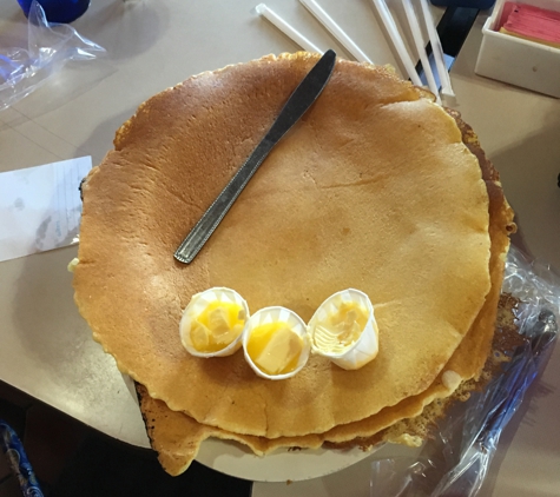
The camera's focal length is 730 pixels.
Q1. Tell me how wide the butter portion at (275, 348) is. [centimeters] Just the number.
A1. 4.2

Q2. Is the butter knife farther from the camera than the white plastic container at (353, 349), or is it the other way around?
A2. butter knife

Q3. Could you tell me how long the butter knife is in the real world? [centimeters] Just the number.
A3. 22.9

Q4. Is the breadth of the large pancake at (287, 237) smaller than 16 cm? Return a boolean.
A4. False

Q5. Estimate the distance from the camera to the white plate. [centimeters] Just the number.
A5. 59.4

